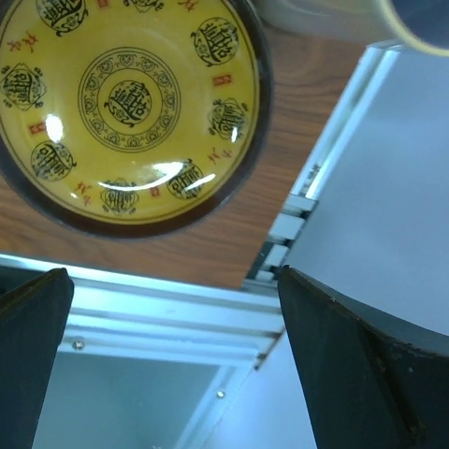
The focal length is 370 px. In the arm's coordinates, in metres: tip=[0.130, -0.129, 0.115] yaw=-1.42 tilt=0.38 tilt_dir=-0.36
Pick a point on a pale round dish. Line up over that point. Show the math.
Pale round dish: at (326, 20)
Spot straight below the gripper: (146, 188)
Error right in the image ≈ 0.068 m
Error up in the image ≈ 0.089 m
Image right, in the arm's axes = (cos(yaw), sin(yaw)) = (cos(-1.42), sin(-1.42)) = (0.150, -0.989)
Image up, in the arm's axes = (-sin(yaw), cos(yaw)) = (0.989, 0.150)
Move = error right * image right + error up * image up = 0.068 * (0.150, -0.989) + 0.089 * (0.989, 0.150) = (0.098, -0.054) m
New position = tip + move = (0.130, -0.129) + (0.098, -0.054) = (0.228, -0.183) m
Length of the move = sqrt(0.098^2 + (-0.054)^2) = 0.112 m
Lined up before the move (within 0.02 m)? 0.112 >= 0.02, so no
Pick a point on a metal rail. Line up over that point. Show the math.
Metal rail: at (151, 313)
Spot straight below the gripper: (146, 188)
Error right in the image ≈ 0.002 m
Error up in the image ≈ -0.130 m
Image right, in the arm's axes = (cos(yaw), sin(yaw)) = (cos(-1.42), sin(-1.42)) = (0.150, -0.989)
Image up, in the arm's axes = (-sin(yaw), cos(yaw)) = (0.989, 0.150)
Move = error right * image right + error up * image up = 0.002 * (0.150, -0.989) + (-0.130) * (0.989, 0.150) = (-0.128, -0.021) m
New position = tip + move = (0.130, -0.129) + (-0.128, -0.021) = (0.002, -0.150) m
Length of the move = sqrt((-0.128)^2 + (-0.021)^2) = 0.130 m
Lined up before the move (within 0.02 m)? 0.130 >= 0.02, so no
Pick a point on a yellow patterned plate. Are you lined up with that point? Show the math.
Yellow patterned plate: at (123, 99)
Spot straight below the gripper: (146, 188)
Error right in the image ≈ -0.011 m
Error up in the image ≈ 0.050 m
Image right, in the arm's axes = (cos(yaw), sin(yaw)) = (cos(-1.42), sin(-1.42)) = (0.150, -0.989)
Image up, in the arm's axes = (-sin(yaw), cos(yaw)) = (0.989, 0.150)
Move = error right * image right + error up * image up = -0.011 * (0.150, -0.989) + 0.050 * (0.989, 0.150) = (0.048, 0.018) m
New position = tip + move = (0.130, -0.129) + (0.048, 0.018) = (0.178, -0.111) m
Length of the move = sqrt(0.048^2 + 0.018^2) = 0.051 m
Lined up (within 0.02 m)? 0.051 >= 0.02, so no
